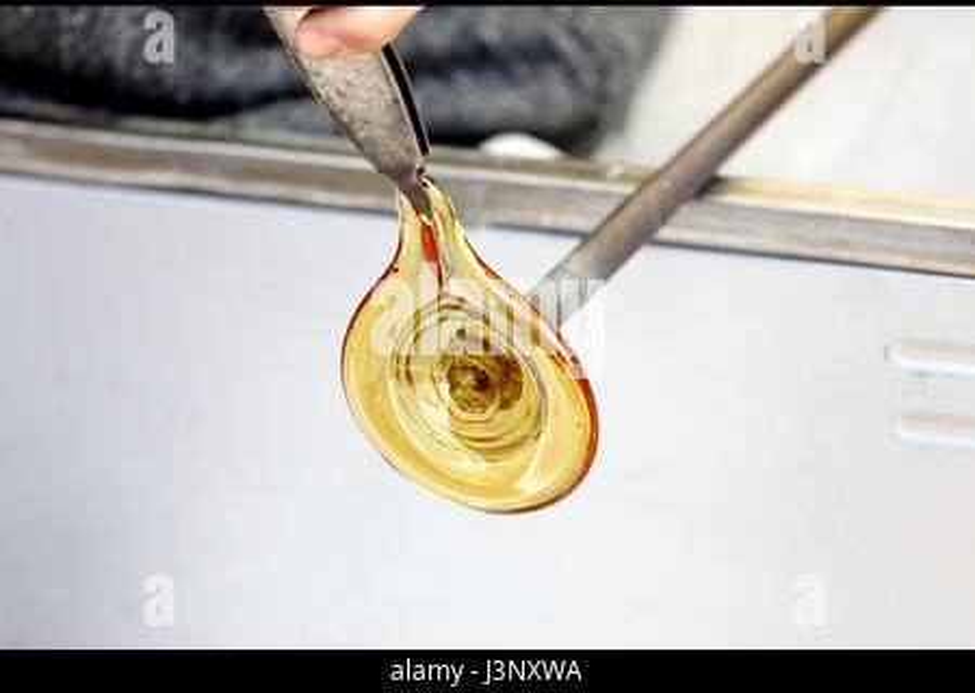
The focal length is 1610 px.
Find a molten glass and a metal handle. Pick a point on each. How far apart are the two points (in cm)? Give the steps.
Molten glass: at (464, 375), depth ≈ 50.3 cm
Metal handle: at (367, 105), depth ≈ 45.1 cm
Gap in the image plane ≈ 8.1 cm
Depth gap = 50.3 − 45.1 = 5.2 cm
Straight-line distance = √(gap in the image plane² + depth gap²) = √(8.1² + 5.2²) = 9.6 cm
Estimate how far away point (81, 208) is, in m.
0.654
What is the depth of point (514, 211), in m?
0.641
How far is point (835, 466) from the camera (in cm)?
65.8
